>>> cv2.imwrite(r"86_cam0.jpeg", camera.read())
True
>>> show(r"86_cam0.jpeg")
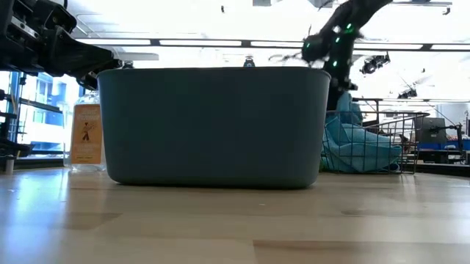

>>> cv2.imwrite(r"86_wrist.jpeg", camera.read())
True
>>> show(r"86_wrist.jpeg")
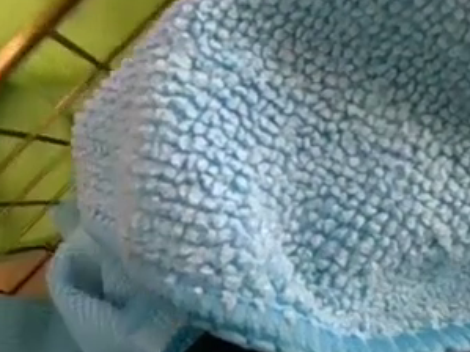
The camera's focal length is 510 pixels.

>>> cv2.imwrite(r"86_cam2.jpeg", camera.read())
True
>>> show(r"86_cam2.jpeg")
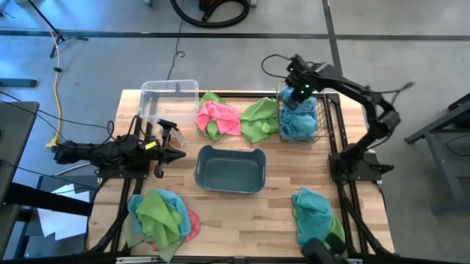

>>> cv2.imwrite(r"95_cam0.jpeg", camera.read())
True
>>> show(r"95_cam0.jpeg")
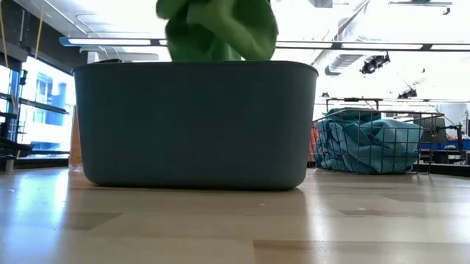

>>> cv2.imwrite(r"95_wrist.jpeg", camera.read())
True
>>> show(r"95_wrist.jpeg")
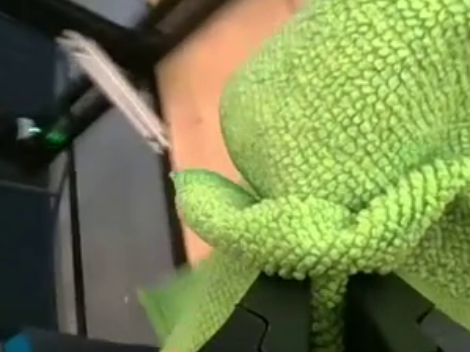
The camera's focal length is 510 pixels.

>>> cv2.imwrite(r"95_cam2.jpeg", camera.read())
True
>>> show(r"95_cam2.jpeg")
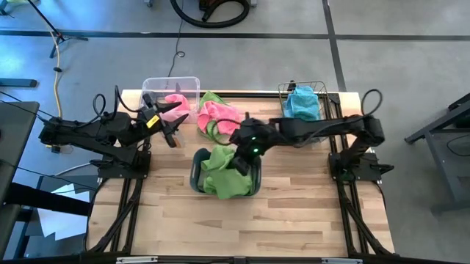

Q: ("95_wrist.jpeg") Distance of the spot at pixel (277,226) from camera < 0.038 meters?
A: no
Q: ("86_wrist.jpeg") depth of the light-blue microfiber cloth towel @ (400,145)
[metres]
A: 0.076 meters
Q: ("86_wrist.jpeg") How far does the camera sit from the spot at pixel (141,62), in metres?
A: 0.077 meters
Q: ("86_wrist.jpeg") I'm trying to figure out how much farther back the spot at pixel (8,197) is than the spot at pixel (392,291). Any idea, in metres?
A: 0.152 meters
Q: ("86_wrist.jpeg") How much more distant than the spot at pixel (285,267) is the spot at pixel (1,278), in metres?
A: 0.175 meters
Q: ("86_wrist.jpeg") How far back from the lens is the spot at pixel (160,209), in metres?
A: 0.071 meters
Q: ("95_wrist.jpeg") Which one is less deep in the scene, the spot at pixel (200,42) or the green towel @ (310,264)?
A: the green towel @ (310,264)
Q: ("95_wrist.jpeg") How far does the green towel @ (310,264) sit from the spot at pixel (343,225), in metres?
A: 0.009 meters
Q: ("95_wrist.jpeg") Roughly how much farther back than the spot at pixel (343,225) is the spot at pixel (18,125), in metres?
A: 0.635 meters
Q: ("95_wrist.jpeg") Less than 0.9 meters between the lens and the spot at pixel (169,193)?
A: yes
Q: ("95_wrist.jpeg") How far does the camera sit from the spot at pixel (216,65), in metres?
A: 0.529 meters
